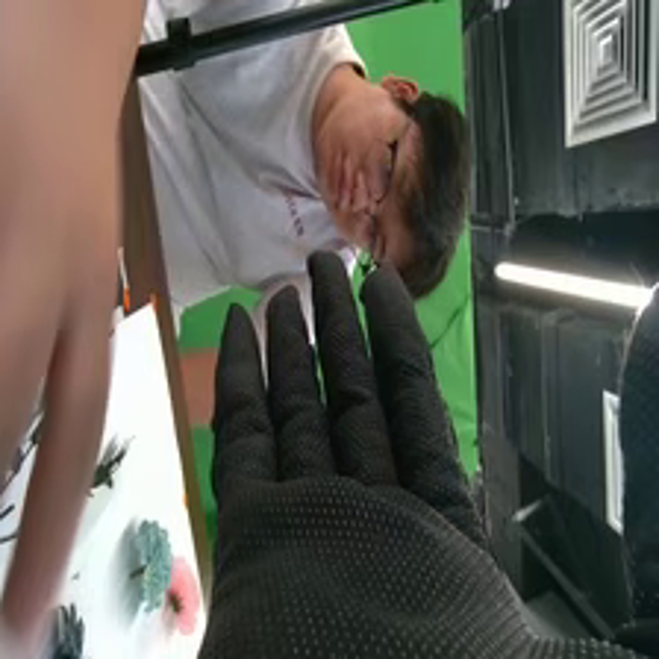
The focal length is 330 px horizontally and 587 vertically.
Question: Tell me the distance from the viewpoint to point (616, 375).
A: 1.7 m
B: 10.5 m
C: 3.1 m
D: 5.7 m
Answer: A

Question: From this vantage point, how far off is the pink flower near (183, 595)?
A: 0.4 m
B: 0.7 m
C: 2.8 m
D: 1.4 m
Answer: A

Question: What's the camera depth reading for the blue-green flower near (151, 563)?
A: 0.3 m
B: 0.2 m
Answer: A

